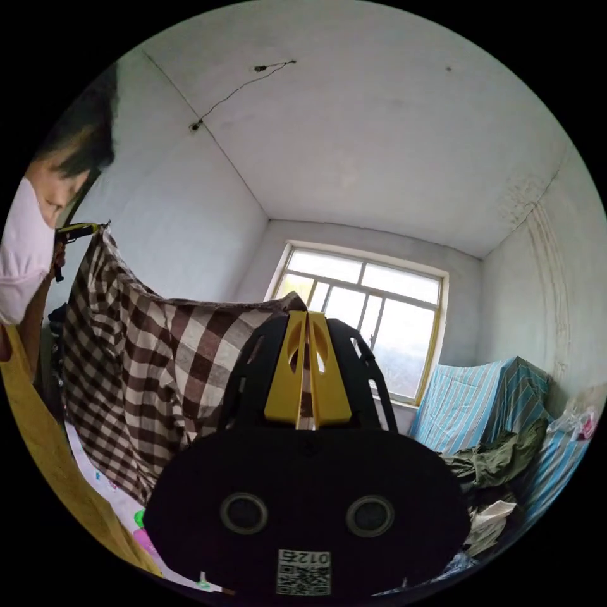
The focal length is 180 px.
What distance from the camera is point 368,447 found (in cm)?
4.2

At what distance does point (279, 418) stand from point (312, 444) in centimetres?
1.8

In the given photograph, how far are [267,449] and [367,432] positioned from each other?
0.104ft

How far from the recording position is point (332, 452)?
42mm

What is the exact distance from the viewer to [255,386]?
0.223 ft

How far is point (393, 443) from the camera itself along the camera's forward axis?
0.04 meters

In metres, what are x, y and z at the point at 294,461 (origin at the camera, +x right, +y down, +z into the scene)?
(-0.002, 0.044, 0.040)

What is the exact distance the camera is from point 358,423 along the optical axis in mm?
56

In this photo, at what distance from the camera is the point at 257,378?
0.07 m

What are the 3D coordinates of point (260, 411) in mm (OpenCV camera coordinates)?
(-16, 39, 59)

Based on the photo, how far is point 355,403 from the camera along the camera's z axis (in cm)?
6.2

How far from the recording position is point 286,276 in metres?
2.93

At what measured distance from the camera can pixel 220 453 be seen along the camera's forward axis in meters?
0.04

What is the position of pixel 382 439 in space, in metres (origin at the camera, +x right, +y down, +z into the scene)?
(0.025, 0.042, 0.044)
